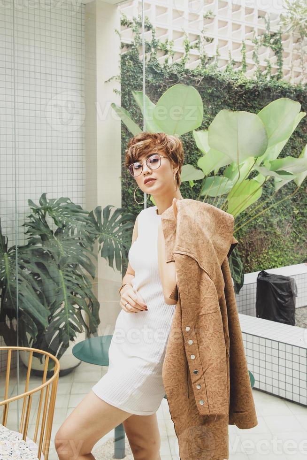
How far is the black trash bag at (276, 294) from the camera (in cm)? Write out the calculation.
Opposite edges: (277, 274), (277, 322)
Physical size ≈ 30.0 cm
Apparent size = 322 - 274 = 48 px
Focal length ≈ 460 px
Distance from the camera = focal length · physical size / apparent size = 460 · 30.0 / 48 = 287.5 cm
